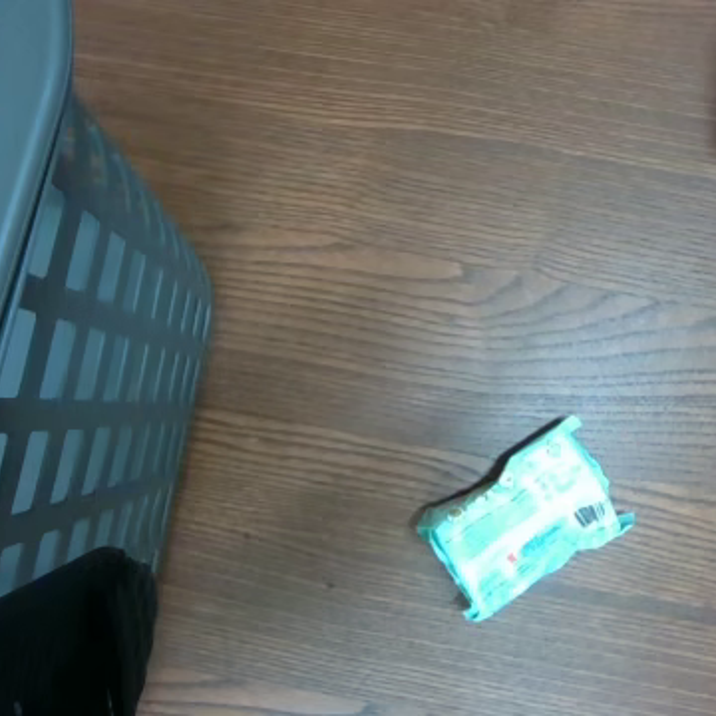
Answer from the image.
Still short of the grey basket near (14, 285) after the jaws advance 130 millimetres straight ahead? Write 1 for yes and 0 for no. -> 0
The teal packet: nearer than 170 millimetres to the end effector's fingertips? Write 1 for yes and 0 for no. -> 0
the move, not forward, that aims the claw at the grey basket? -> left: 98 millimetres; up: 24 millimetres
